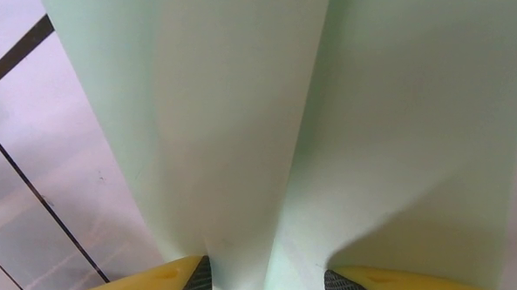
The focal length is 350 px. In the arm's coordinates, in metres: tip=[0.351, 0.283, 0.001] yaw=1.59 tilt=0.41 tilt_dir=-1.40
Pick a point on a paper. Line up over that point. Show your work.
Paper: at (341, 89)
Going straight down, the gripper lands at: (278, 271)
Error right in the image ≈ 0.013 m
Error up in the image ≈ 0.055 m
Image right, in the arm's axes = (cos(yaw), sin(yaw)) = (cos(1.59), sin(1.59)) = (-0.019, 1.000)
Image up, in the arm's axes = (-sin(yaw), cos(yaw)) = (-1.000, -0.019)
Move = error right * image right + error up * image up = 0.013 * (-0.019, 1.000) + 0.055 * (-1.000, -0.019) = (-0.055, 0.012) m
Target = tip + move = (0.351, 0.283) + (-0.055, 0.012) = (0.296, 0.295) m
Length of the move = sqrt((-0.055)^2 + 0.012^2) = 0.056 m
Already lined up (within 0.02 m)? 0.056 >= 0.02, so no
